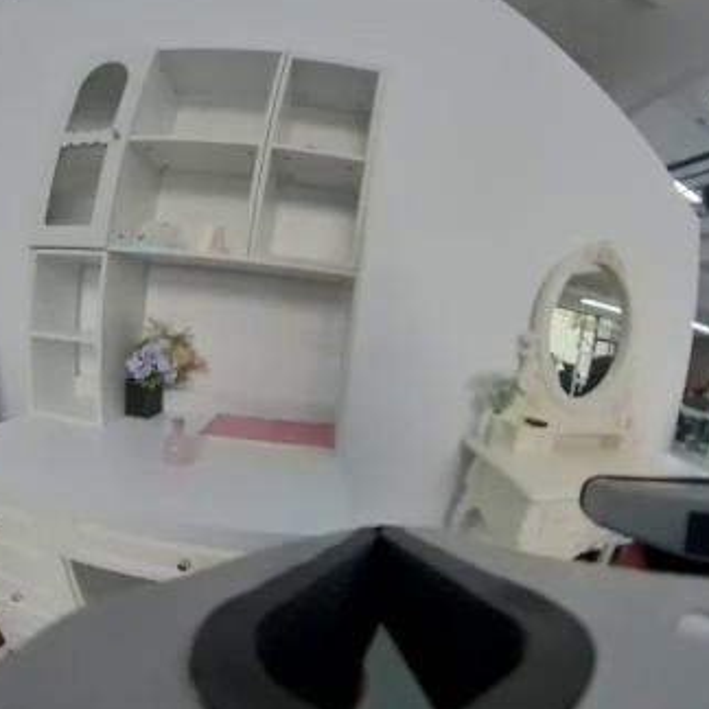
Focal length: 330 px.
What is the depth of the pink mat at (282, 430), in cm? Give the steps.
Actual span: about 38.5 cm
Endpoints: (209, 423), (333, 436)
Span in the image = sqrt((333 - 209)^2 + (436 - 423)^2) = 125 px
Depth = focal length * actual span / span in the image = 330 * 38.5 / 125 = 101.6 cm
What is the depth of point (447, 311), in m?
1.12
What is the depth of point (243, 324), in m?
1.04
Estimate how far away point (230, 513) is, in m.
0.57
